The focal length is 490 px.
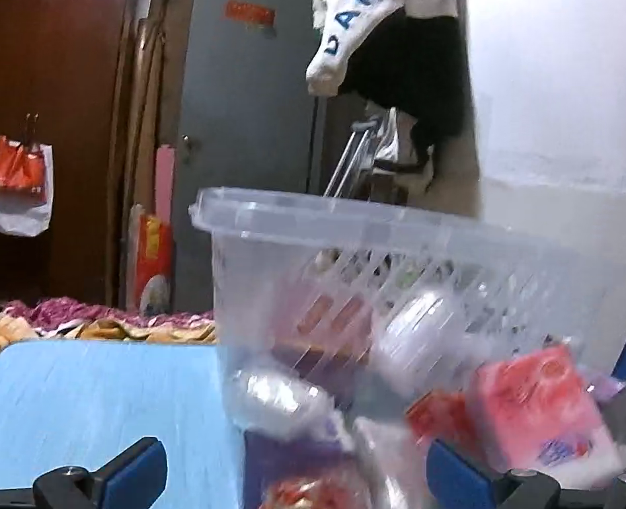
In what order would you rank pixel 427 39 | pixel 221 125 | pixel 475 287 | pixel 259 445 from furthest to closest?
pixel 221 125 → pixel 427 39 → pixel 475 287 → pixel 259 445

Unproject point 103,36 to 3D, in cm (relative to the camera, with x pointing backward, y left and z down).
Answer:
(-204.7, 97.2, -108.0)

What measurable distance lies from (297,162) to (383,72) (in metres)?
1.548

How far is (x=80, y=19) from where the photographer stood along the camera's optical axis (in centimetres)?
199.4

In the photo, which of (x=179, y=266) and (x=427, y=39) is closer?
(x=427, y=39)

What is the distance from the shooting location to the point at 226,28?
251.5 cm

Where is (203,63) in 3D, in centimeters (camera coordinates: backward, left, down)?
(-251.6, 57.8, -106.0)

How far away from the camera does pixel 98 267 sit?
222.0 centimetres

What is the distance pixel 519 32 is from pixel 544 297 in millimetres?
1165

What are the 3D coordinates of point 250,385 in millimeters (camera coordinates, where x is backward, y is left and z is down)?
(-185, 24, 50)

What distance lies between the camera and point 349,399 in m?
0.260

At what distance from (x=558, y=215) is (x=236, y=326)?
0.991 metres

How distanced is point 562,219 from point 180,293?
2.135m

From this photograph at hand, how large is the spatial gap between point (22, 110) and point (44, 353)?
216.9cm

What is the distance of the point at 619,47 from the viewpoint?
2.759 feet

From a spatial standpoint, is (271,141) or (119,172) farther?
(271,141)

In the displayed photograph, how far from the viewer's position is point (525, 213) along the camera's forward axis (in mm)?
1142

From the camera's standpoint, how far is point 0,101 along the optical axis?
6.368 ft

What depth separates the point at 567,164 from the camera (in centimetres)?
100.5

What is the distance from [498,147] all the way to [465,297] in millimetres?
1130

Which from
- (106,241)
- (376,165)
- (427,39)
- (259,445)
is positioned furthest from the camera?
(106,241)

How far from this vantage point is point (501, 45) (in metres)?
1.233
